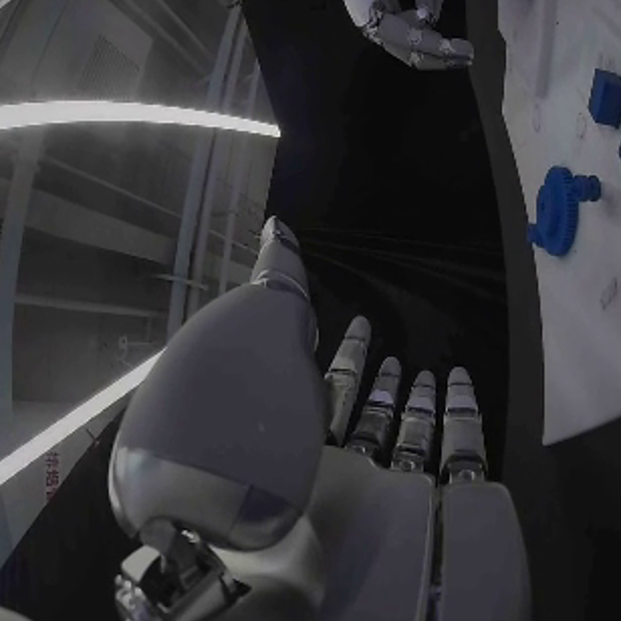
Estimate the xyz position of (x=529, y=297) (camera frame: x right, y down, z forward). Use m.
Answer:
(0.253, -0.007, 0.257)

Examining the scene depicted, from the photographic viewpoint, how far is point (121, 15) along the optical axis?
1.424 m

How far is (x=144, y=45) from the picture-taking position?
1.741m

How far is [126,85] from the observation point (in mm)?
1714

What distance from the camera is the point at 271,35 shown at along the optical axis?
113.1 centimetres

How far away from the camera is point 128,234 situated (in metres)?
2.045

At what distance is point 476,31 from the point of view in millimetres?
371

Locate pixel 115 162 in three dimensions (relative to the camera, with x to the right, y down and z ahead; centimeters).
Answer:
(-171.1, -102.8, 185.2)

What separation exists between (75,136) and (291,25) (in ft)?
5.942

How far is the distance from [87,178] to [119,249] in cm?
57.5

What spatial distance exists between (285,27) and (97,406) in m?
2.100

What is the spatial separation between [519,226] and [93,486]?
131.0cm

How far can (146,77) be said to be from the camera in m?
1.886

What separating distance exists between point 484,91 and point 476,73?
0.078 meters

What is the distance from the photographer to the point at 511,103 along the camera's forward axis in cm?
25.9

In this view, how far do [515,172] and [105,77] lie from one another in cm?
272.2

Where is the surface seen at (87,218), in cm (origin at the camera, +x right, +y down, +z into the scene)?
(-176.8, -55.7, 164.6)

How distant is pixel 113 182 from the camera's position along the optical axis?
1882 mm
